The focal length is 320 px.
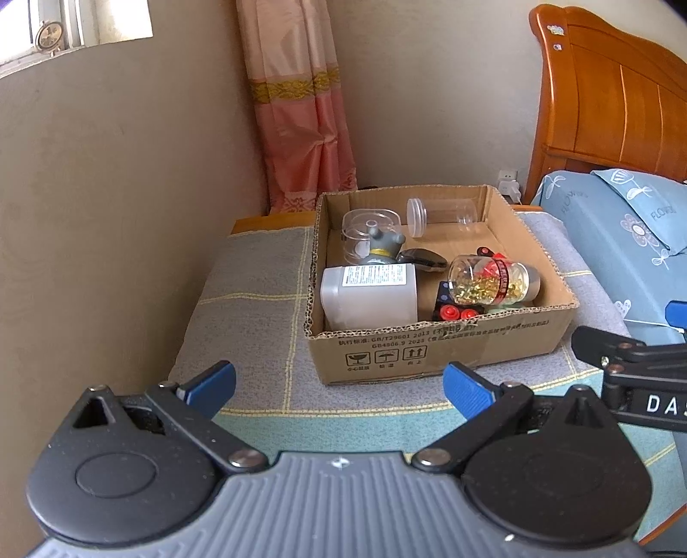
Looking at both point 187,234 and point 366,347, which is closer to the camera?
point 366,347

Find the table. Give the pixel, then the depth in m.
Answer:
(257, 310), 0.371 m

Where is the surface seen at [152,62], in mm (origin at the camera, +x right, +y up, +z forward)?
(-268, 323, 312)

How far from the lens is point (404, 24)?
745 millimetres

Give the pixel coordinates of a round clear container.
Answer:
(354,234)

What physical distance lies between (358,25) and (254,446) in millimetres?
1102

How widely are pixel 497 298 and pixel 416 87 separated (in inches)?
36.60

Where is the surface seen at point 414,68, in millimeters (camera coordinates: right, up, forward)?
(246, 722, 851)

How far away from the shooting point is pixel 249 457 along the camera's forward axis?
61 millimetres

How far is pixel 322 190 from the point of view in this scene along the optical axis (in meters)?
0.828

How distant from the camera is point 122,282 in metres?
0.316

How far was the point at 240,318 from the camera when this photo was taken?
1.192 feet

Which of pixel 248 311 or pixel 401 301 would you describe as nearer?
pixel 401 301

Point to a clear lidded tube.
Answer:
(442, 213)

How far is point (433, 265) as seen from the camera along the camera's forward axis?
0.341 meters

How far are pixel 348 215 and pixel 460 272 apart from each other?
17.6cm

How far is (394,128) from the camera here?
3.300ft

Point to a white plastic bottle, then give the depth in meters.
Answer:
[369, 295], 0.271 meters

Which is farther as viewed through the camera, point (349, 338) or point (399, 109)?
point (399, 109)

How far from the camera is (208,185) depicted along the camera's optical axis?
21.20 inches

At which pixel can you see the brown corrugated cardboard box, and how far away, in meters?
[429, 347], 0.258 meters

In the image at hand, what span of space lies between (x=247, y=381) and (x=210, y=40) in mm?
634
